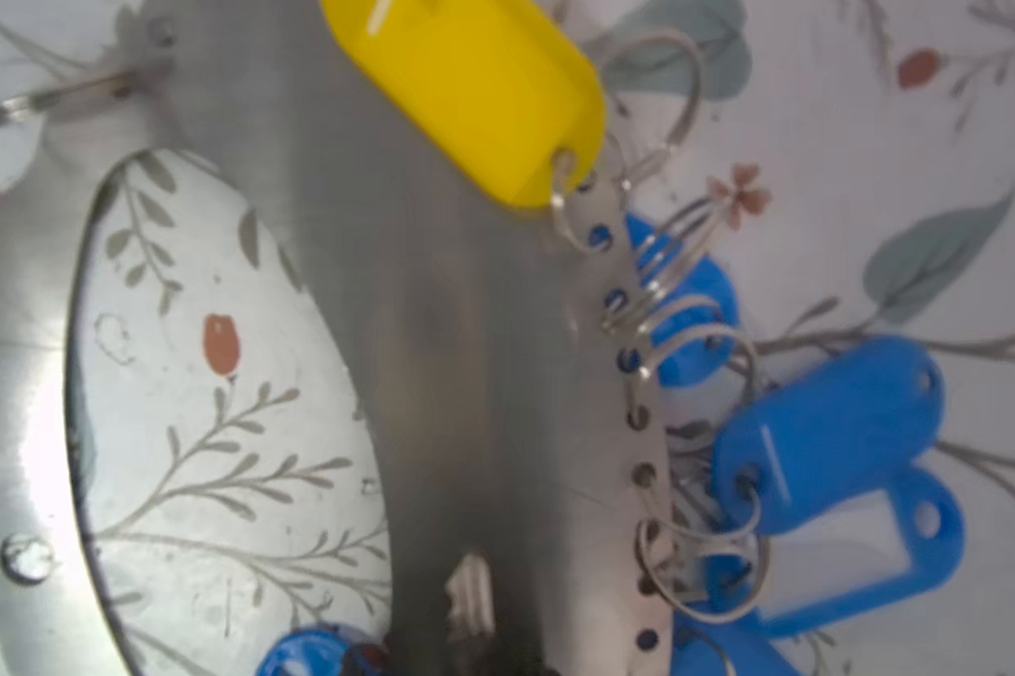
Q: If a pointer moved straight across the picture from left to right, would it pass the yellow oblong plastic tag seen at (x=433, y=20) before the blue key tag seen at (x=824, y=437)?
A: Yes.
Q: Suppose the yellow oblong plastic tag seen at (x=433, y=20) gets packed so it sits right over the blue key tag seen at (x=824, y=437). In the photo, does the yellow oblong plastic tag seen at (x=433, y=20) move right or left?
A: Right.
